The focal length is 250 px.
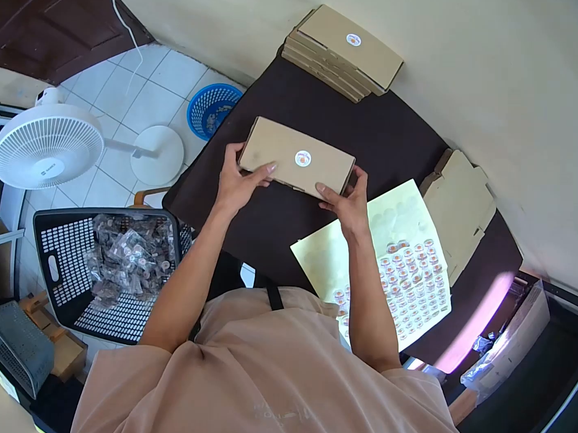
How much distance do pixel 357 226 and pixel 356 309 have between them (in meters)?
0.143

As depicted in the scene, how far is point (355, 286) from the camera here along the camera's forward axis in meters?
0.419

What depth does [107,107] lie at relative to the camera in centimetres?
118.4

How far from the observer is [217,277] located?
1.020 m

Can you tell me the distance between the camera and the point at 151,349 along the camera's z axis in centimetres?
25.7

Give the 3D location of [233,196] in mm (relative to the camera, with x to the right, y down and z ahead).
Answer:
(-95, -34, 421)

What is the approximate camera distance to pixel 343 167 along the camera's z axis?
18.66 inches

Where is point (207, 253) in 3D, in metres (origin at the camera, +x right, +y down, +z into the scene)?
(-0.130, 0.059, 0.385)

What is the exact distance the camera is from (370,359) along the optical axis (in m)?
0.341

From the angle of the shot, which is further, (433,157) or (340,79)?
(433,157)

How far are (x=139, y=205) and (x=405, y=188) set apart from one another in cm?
89.0

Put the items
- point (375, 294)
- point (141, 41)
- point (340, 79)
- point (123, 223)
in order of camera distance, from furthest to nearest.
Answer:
1. point (141, 41)
2. point (123, 223)
3. point (340, 79)
4. point (375, 294)

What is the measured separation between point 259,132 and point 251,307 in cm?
33.5

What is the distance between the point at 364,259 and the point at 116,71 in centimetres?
177.7

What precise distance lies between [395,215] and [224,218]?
37.8cm

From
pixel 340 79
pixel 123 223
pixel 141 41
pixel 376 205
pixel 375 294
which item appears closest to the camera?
pixel 375 294

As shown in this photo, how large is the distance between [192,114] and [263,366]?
1096 millimetres

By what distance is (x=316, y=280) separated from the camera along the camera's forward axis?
1.905ft

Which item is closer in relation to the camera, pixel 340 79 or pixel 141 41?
pixel 340 79

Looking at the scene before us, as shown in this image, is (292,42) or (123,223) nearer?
(292,42)

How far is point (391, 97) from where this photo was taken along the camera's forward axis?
0.522 m

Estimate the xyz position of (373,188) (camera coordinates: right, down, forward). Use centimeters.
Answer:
(20.4, -6.8, 58.5)

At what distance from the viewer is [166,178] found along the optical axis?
4.171 feet
